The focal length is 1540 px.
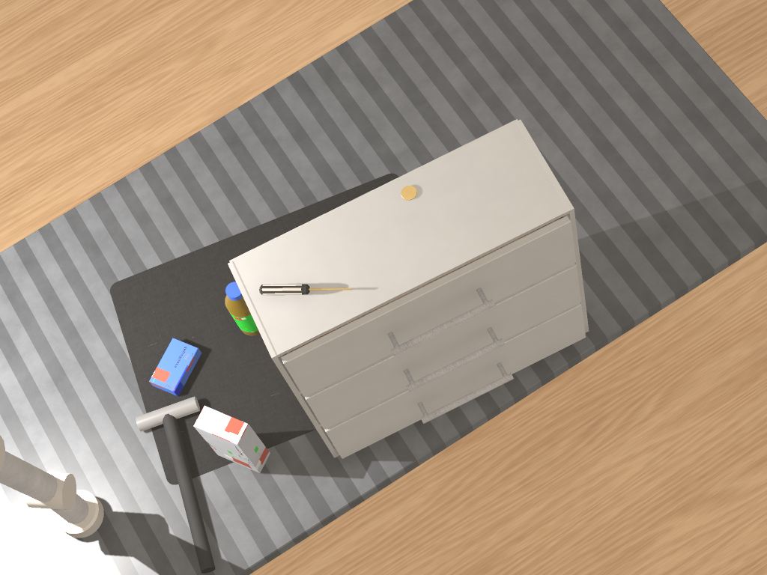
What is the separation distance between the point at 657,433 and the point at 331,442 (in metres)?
0.929

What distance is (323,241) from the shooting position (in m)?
2.287

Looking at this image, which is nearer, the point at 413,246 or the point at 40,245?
the point at 413,246

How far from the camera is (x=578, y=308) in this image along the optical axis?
2.523 m

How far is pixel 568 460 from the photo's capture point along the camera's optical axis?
3.284 metres

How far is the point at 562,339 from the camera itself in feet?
8.547

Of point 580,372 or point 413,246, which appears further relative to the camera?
point 580,372

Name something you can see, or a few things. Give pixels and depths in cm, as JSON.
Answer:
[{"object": "screwdriver", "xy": [290, 289], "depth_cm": 224.5}, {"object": "box", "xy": [175, 367], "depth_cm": 273.3}]

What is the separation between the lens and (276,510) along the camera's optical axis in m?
2.619

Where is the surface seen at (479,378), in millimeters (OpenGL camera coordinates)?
(160, -153, -2590)

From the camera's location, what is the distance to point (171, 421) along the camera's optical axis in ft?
8.833

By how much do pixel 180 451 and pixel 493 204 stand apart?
2.517ft

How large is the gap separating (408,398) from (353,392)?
14.7 centimetres

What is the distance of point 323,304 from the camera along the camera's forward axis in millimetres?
2244

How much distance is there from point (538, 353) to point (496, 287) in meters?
0.319

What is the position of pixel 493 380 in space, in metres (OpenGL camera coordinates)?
(0.188, -0.159, -2.627)

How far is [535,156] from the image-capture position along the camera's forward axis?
228.6 centimetres
